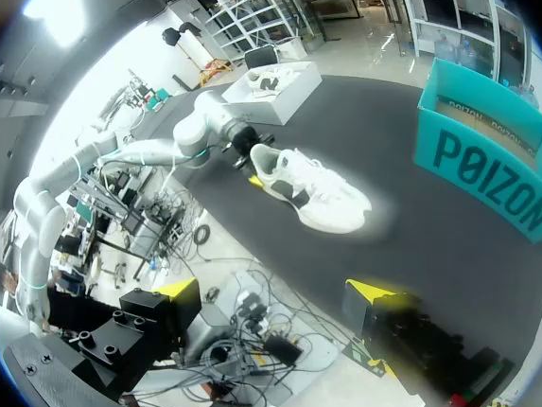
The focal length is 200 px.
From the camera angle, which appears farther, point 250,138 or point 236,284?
point 236,284

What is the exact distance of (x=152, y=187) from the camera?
9.025 feet

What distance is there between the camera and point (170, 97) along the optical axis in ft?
7.141

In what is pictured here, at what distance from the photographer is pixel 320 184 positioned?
13.82 inches

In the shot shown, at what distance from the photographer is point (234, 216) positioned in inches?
21.16

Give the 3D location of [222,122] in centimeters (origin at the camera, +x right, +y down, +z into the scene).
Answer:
(-13.6, -22.9, 52.2)

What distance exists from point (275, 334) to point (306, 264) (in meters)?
0.778

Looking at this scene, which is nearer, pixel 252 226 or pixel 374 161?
pixel 374 161

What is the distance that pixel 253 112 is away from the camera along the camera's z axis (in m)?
0.651

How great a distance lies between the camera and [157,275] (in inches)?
69.33

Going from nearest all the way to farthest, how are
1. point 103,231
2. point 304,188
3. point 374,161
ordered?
point 304,188 → point 374,161 → point 103,231

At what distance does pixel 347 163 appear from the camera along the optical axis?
44.8 cm

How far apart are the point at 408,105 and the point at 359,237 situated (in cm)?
43.1

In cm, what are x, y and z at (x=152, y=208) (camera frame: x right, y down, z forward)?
(-146.0, 5.3, 216.5)

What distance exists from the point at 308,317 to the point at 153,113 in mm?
2922

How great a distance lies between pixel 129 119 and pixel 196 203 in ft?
10.421

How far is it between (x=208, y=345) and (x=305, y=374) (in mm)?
570

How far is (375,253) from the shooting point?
0.328m

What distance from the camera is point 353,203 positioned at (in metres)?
0.331

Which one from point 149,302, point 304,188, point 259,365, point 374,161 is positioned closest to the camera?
point 149,302

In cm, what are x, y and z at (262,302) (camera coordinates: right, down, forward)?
(-5.1, 56.0, 103.9)

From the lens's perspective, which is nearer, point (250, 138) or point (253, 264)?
point (250, 138)

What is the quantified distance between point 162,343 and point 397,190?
440mm
